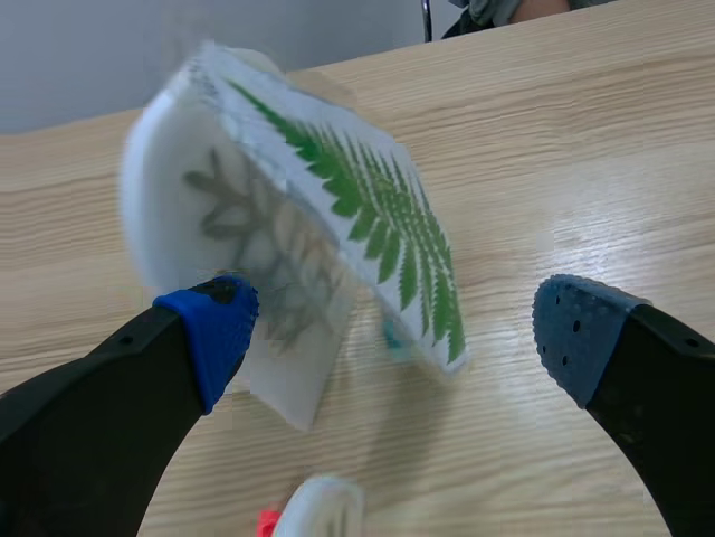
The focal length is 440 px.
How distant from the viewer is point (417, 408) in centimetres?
20.9

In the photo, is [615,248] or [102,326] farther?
[102,326]

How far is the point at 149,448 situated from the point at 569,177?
0.254 m

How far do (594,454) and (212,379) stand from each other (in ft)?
0.540

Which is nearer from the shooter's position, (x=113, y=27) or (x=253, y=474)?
(x=253, y=474)

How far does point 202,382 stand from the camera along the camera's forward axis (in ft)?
0.328

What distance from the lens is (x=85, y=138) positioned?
14.80 inches

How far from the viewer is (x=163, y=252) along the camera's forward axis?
0.116 metres

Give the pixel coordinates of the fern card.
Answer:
(348,201)

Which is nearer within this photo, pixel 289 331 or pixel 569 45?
pixel 289 331

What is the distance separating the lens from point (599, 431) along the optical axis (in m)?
0.188

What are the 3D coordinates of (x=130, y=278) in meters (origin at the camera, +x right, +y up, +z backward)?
(-0.151, -0.001, -0.285)

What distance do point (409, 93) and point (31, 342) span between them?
0.304 m

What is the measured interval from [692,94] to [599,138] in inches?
2.56

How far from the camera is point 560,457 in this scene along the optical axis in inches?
7.35

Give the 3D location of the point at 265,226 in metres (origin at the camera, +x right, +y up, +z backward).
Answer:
(-0.032, 0.017, -0.145)

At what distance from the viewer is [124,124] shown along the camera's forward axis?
1.224 ft

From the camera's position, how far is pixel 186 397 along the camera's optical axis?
0.314 ft
